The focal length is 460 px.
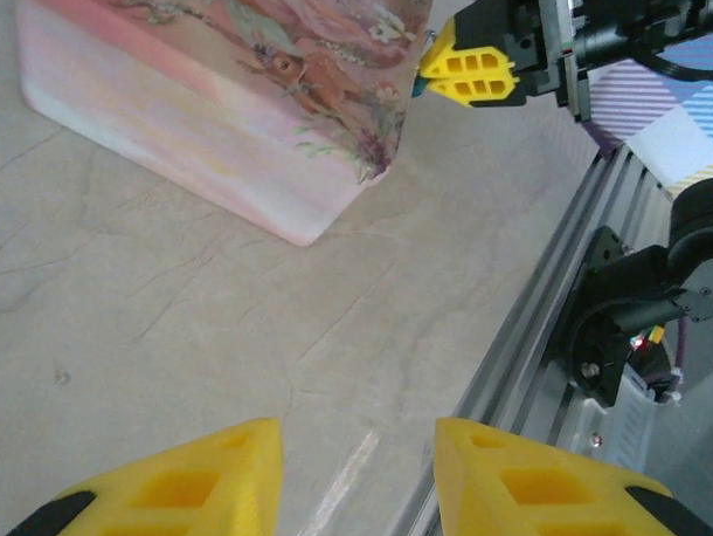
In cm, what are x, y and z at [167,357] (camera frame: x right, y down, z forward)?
(-8.9, 4.2, 21.6)

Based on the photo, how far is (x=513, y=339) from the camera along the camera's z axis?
343 mm

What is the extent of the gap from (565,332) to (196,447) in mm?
354

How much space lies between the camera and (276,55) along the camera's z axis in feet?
0.69

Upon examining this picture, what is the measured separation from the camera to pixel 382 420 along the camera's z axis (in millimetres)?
259

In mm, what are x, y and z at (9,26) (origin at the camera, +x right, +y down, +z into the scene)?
(-186, -130, 244)

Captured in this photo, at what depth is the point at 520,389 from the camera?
1.064 feet

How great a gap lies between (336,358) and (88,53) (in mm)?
189

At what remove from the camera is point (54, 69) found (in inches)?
8.20

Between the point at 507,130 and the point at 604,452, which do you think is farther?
the point at 507,130

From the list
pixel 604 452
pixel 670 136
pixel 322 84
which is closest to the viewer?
pixel 322 84

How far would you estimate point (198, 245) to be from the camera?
0.25 m

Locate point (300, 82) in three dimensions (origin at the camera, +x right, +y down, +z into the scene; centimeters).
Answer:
(-2.6, -8.5, 21.1)

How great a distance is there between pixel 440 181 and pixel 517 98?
0.10 metres

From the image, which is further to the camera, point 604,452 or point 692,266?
point 604,452

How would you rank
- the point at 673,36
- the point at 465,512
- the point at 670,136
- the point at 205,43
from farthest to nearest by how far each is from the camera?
the point at 670,136
the point at 673,36
the point at 205,43
the point at 465,512

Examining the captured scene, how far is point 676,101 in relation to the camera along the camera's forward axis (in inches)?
22.34

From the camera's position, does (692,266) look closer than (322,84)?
No

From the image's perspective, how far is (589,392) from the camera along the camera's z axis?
1.147 ft

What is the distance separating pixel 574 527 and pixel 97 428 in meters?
0.19

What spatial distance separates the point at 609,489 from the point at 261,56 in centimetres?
20.5

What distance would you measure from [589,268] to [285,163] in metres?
0.32

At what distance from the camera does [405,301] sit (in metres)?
0.30
